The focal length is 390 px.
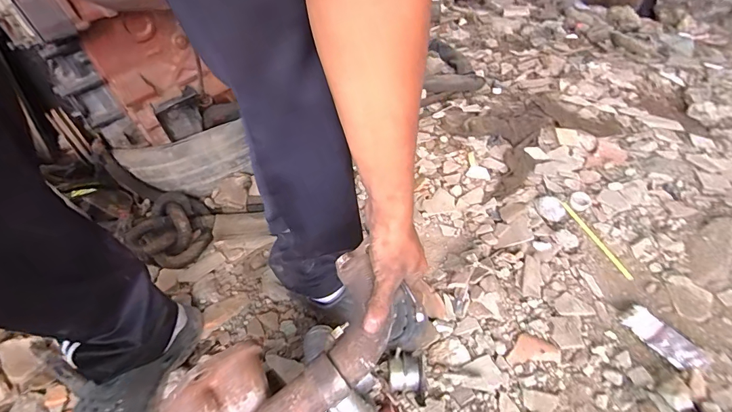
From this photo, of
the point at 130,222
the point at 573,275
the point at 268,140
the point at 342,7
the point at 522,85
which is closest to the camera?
the point at 342,7

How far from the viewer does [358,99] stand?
0.309 metres

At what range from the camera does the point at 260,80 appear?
1.226 ft

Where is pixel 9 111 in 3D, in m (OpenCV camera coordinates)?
(-0.348, -0.092, 0.381)

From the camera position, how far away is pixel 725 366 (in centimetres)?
59.2

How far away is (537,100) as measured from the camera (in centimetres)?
125.6

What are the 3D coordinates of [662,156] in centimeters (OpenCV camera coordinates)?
(75.2, -12.6, 98.9)

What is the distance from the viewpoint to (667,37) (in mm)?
1595

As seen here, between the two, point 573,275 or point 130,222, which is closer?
point 573,275

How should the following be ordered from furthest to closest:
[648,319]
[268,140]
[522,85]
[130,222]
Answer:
[522,85] > [130,222] > [648,319] > [268,140]

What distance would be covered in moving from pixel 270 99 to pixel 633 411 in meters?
0.625

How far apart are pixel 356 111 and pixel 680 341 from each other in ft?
2.150

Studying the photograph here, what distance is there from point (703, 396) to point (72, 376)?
950mm

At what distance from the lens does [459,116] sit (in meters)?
1.201

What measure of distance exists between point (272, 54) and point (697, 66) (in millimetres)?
1730

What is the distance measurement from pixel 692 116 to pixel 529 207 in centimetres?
67.2

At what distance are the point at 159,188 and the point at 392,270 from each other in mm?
726

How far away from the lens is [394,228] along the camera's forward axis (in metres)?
0.394

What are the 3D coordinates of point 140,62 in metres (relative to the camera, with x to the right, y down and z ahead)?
(-0.486, -0.310, 0.841)

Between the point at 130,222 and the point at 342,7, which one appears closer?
the point at 342,7

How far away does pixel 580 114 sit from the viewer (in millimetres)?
1178

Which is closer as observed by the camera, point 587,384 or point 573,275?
point 587,384

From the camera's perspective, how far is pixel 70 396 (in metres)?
0.616
